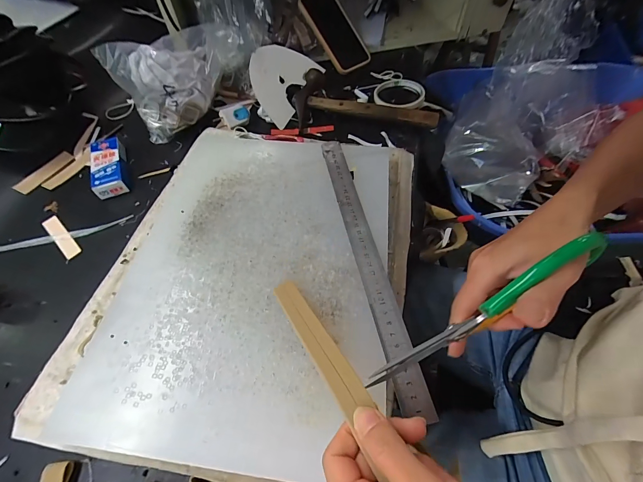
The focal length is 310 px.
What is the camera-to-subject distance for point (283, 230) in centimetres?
33.3

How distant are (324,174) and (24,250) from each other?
1.275 ft

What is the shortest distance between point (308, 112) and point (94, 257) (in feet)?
1.225

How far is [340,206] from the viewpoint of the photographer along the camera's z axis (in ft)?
1.141

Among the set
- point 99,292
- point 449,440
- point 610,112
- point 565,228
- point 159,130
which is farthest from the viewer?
point 610,112

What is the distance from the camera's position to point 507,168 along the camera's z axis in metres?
0.604

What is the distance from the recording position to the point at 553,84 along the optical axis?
2.024 feet

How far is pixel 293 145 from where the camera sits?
41.8cm

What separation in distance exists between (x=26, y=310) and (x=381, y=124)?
0.519 m

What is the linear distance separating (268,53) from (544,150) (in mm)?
612

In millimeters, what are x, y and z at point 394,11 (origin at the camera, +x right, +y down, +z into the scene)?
(165, -520, 692)

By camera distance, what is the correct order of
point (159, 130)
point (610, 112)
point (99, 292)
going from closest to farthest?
point (99, 292), point (159, 130), point (610, 112)

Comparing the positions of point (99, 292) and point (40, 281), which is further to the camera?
point (40, 281)

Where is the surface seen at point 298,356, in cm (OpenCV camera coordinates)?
(-2.0, 9.8, 25.8)

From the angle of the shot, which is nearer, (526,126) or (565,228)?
(565,228)

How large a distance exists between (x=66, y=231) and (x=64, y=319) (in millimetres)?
129

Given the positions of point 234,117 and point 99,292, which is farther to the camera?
point 234,117

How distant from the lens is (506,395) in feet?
1.147

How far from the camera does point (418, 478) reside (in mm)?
150

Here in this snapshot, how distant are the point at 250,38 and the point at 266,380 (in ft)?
1.742

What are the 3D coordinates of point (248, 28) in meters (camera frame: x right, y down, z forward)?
(-0.122, -0.356, 0.511)

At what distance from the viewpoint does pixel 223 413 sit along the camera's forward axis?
23.6 cm

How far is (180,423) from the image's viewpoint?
9.15 inches
